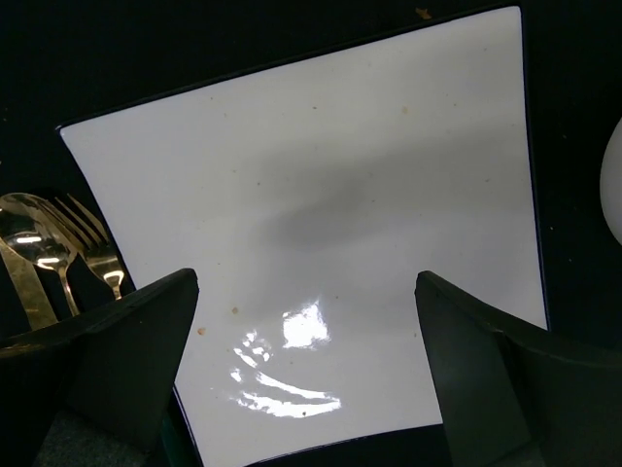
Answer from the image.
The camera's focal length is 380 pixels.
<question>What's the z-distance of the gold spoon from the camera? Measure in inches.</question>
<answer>7.5</answer>
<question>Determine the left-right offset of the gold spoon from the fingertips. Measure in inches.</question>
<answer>left 5.6</answer>
